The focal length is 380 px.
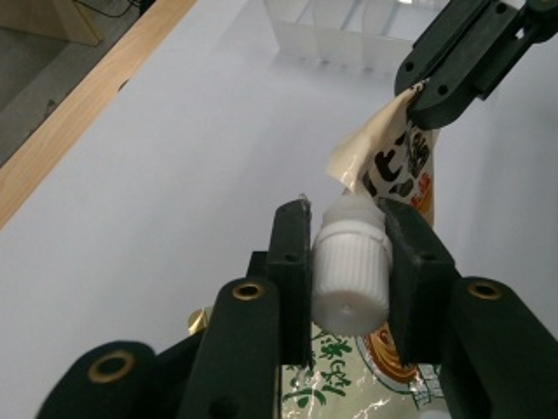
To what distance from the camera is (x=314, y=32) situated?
388 mm

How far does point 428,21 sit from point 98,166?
393 mm

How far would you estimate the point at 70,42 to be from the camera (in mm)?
1615

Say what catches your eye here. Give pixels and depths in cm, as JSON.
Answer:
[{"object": "stiff cap", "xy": [353, 269], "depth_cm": 8.4}]

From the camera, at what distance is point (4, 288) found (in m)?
0.343

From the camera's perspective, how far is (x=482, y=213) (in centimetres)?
29.8

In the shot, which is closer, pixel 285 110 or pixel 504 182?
pixel 504 182

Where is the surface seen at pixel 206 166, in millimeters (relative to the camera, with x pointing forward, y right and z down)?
(373, -69, -41)

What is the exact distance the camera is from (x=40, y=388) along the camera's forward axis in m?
0.294

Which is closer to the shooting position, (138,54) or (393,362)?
(393,362)

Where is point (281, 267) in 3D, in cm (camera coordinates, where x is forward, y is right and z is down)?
(7.9, 0.1, 1.2)

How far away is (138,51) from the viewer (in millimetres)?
516

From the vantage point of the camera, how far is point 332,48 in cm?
39.6

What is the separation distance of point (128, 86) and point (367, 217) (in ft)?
1.424

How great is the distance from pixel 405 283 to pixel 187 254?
10.68 inches

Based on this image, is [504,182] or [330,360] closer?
[330,360]

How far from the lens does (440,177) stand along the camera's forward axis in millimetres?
322

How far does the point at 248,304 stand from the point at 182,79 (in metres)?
0.422
